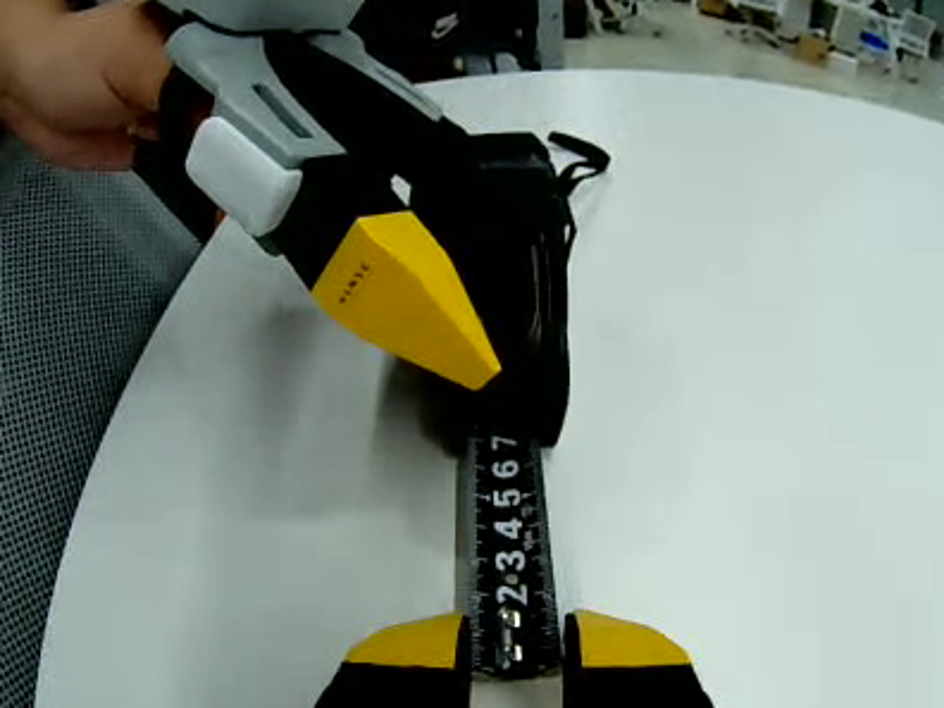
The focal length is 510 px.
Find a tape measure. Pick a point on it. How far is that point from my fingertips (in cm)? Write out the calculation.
Where the fingertips would meet: pixel (534, 592), depth: about 12.5 cm
Tape measure: pixel (504, 520), depth: about 14.3 cm
Ahead = object depth - fingertip depth = 14.3 - 12.5 = 1.8 cm
Right of the fingertips: about -0.8 cm
Down from the fingertips: about -1.5 cm
Distance = sqrt(ahead^2 + right^2 + down^2) = sqrt(1.8^2 + (-0.8)^2 + (-1.5)^2) = 2.5 cm
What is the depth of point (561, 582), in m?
0.14
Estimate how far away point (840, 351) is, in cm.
19.6
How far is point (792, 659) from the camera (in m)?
0.12
